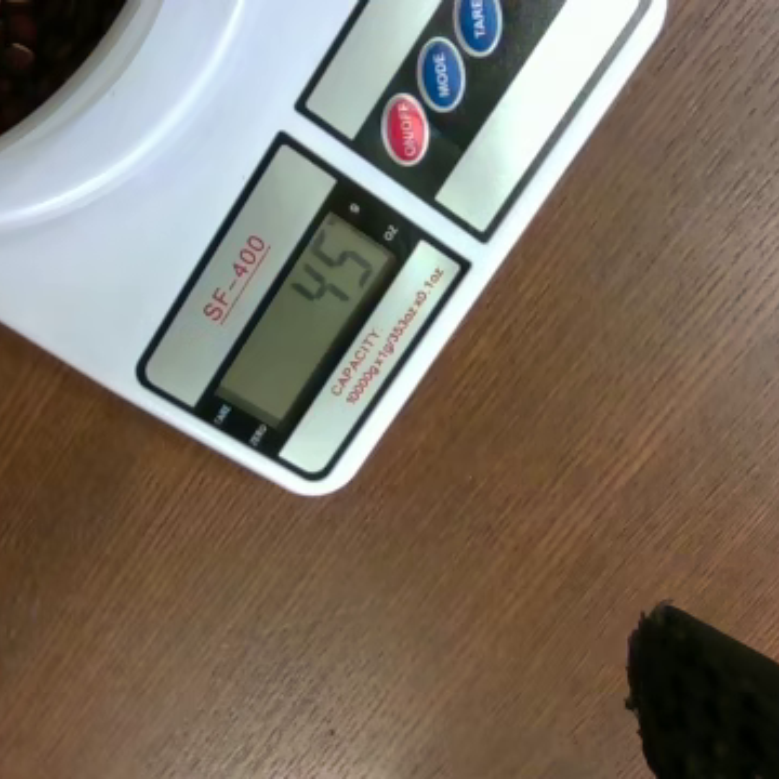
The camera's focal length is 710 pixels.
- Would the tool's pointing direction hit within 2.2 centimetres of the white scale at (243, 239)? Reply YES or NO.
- NO
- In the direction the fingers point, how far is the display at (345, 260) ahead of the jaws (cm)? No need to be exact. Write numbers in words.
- Ten centimetres
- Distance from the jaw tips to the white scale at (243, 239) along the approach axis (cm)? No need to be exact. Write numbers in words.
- Nine centimetres
